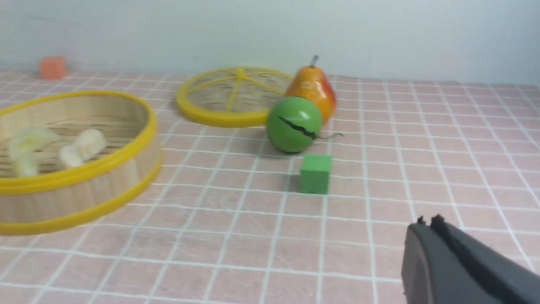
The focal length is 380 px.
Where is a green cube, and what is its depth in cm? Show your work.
Position in the image: (315, 170)
Opposite edges: (314, 193), (317, 154)
Size in the image = √((317 − 314)² + (193 − 154)²) = 39 px
Real size ≈ 4.5 cm
Distance from the camera = focal length × real size ÷ size in the image = 380 × 4.5 ÷ 39 = 43.8 cm
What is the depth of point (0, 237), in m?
0.392
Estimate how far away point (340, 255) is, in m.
0.367
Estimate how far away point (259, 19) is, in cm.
70.7
